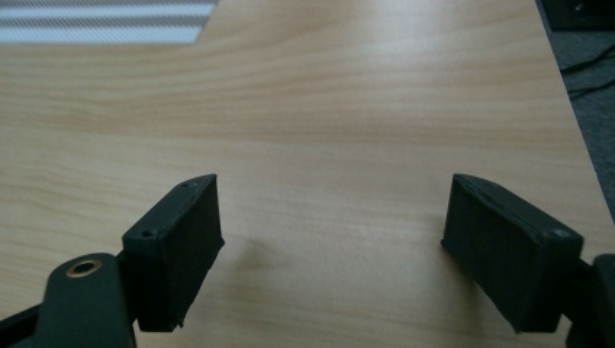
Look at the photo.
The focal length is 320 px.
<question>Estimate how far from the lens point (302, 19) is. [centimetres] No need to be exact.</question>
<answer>18</answer>
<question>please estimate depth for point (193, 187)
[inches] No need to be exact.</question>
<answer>3</answer>
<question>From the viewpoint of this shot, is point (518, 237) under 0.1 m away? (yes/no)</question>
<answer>Yes.</answer>
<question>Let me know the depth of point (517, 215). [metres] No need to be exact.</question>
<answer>0.06</answer>
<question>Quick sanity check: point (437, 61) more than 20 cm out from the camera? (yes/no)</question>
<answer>No.</answer>
